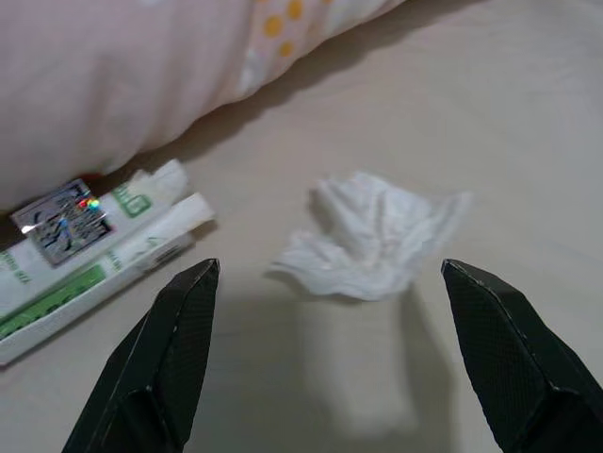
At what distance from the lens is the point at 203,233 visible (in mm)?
153

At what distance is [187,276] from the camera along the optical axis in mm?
98

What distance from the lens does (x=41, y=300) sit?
0.128 meters

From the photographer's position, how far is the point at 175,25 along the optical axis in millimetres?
125

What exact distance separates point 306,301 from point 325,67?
0.402 feet

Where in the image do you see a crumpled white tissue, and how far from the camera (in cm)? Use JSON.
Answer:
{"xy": [372, 237], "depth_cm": 14.3}

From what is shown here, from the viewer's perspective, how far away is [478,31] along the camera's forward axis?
0.711 ft

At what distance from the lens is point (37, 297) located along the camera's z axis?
0.417ft

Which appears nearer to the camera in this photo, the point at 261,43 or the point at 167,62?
the point at 167,62

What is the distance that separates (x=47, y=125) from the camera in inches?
4.54

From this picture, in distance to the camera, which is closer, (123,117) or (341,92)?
(123,117)

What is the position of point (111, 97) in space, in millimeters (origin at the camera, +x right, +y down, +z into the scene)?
(-62, -41, 123)

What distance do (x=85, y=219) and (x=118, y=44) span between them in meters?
0.060

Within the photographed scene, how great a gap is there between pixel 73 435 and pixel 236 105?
0.500 feet

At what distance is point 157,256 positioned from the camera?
0.477 ft

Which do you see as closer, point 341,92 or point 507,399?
point 507,399

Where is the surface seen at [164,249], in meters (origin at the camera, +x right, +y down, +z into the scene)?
(-0.053, 0.010, 0.146)

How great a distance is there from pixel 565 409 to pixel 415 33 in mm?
203
